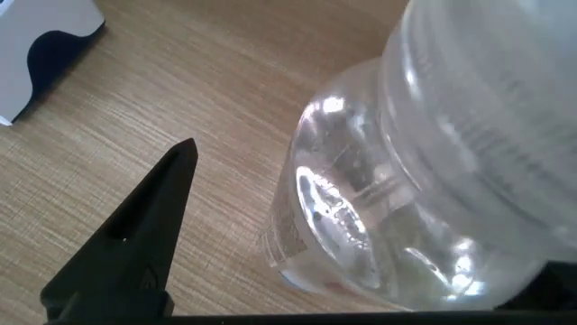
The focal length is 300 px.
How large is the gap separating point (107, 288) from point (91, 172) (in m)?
0.172

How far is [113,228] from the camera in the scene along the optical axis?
0.256 ft

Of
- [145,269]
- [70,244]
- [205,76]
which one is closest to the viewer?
[145,269]

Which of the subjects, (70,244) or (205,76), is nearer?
(70,244)

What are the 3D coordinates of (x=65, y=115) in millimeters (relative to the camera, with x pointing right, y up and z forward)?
(-164, 34, 214)

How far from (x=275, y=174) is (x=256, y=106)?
58 mm

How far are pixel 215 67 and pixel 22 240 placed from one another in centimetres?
17.7

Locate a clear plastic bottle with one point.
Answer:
(396, 171)

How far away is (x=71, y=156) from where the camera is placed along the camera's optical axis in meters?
0.206

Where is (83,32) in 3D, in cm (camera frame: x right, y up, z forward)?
(-15.7, 9.9, 22.4)

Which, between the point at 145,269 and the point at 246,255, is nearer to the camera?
the point at 145,269

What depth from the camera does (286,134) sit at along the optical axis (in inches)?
9.20

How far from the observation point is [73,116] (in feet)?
0.705

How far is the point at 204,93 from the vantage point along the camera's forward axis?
0.236 metres

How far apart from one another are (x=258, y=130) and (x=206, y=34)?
0.326ft

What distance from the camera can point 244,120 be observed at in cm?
23.3

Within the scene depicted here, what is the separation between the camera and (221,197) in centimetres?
21.1

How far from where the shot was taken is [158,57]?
0.240 meters
